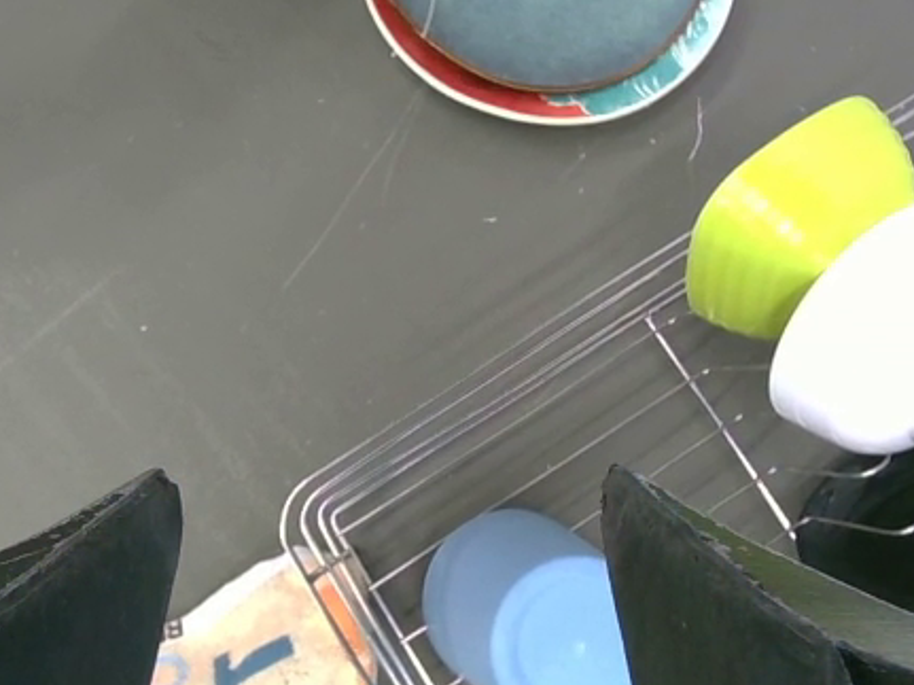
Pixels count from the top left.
Would a person carrying the small white bowl at (908, 342) over to the dish rack at (626, 380) have to move it toward the right or the left side of the photo?
=> left
Destination is the dish rack at (626, 380). Moving the small white bowl at (908, 342) there: closer to the camera or farther from the camera?
=> farther
